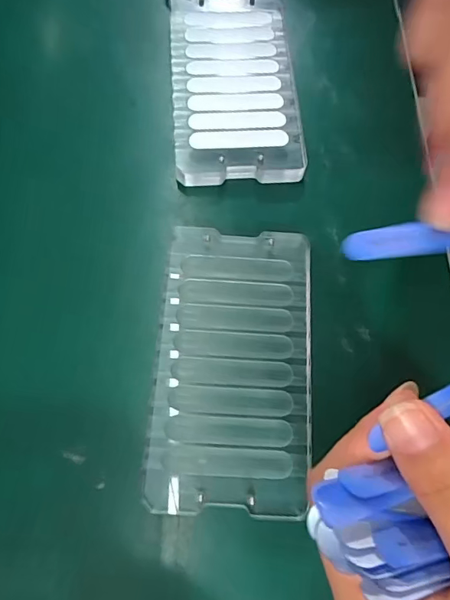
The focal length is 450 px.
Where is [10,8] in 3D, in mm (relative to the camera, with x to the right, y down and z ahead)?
(-130, -178, 269)

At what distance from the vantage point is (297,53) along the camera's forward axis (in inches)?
10.26

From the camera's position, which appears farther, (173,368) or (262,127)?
(262,127)

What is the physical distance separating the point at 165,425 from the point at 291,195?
13.1 centimetres

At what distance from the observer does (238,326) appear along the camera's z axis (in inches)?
8.13

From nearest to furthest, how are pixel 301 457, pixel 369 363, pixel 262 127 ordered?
pixel 301 457 < pixel 369 363 < pixel 262 127

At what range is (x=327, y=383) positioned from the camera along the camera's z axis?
0.687 ft

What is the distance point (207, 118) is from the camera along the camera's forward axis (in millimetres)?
238

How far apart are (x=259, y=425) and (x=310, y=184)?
0.127 m

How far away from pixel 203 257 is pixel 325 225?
0.067m

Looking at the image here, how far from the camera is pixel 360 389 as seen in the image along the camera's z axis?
0.208 m

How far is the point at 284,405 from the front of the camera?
19.6cm

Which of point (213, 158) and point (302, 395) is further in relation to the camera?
point (213, 158)

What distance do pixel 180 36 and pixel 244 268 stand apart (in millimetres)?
146

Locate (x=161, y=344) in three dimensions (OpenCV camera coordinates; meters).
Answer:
(-0.028, 0.019, 0.202)

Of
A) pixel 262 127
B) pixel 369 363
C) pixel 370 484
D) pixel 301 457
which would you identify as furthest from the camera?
pixel 262 127

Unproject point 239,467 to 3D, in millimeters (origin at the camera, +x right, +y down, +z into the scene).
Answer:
(7, 67, 190)

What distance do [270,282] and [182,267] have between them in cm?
4.2

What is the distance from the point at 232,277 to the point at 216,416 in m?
0.062

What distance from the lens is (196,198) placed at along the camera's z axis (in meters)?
0.238

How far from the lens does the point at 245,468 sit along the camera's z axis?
7.47 inches

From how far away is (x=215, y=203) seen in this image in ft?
0.776

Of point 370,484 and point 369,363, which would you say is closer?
point 370,484
